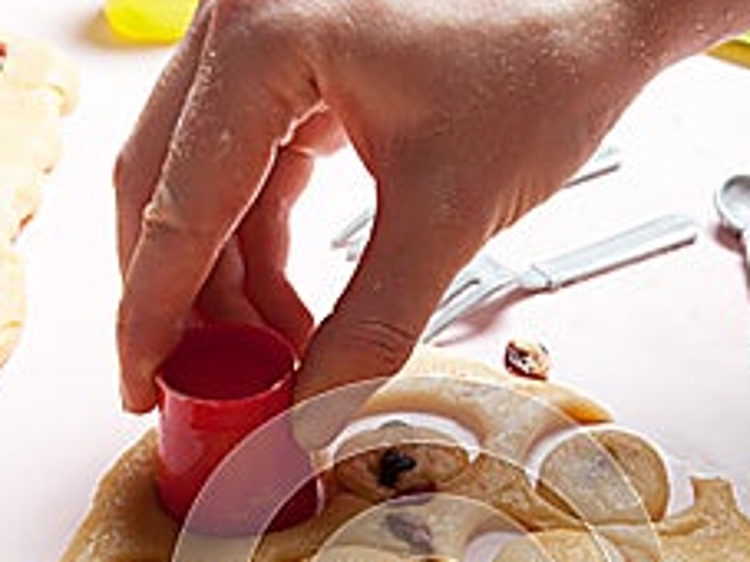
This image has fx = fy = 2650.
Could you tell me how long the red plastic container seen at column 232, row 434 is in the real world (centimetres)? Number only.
5.3
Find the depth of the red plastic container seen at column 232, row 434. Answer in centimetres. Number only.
65.6
